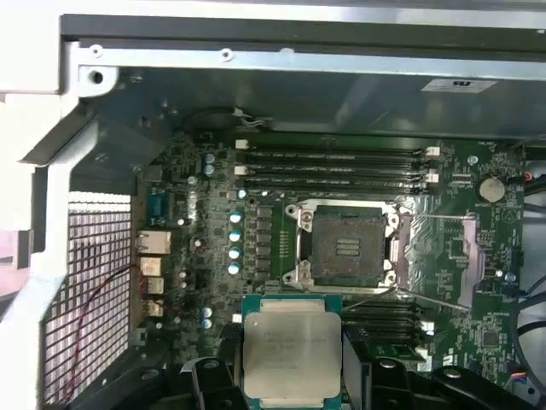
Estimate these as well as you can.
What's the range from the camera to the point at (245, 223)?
about 10.9 in
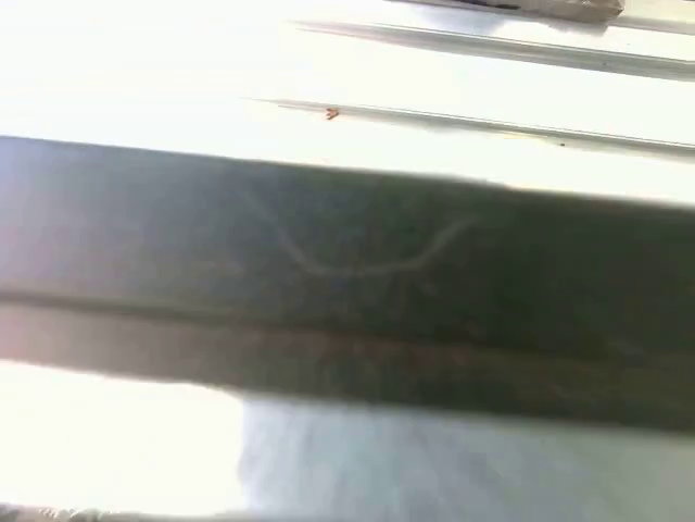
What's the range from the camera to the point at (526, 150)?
about 7.8 in
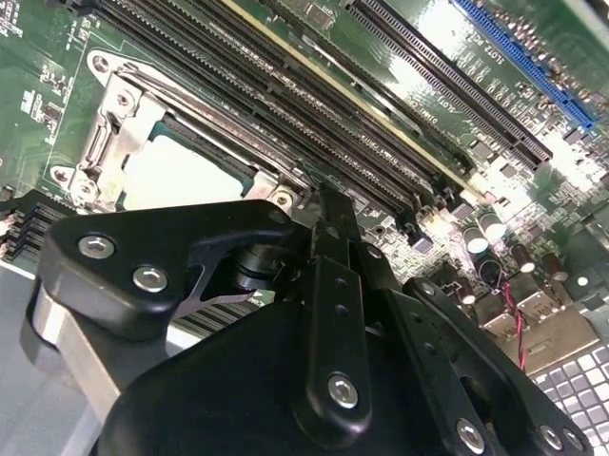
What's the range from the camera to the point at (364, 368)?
about 2.8 in
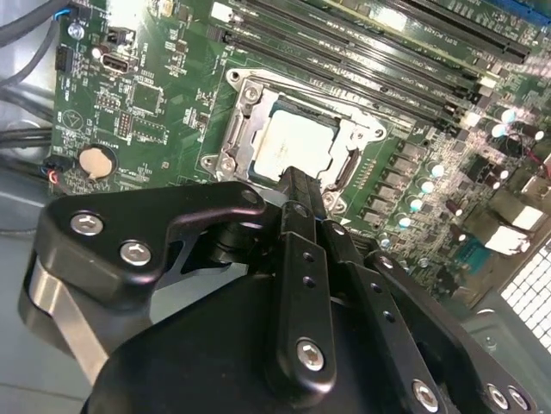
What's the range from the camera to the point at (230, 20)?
about 6.7 in
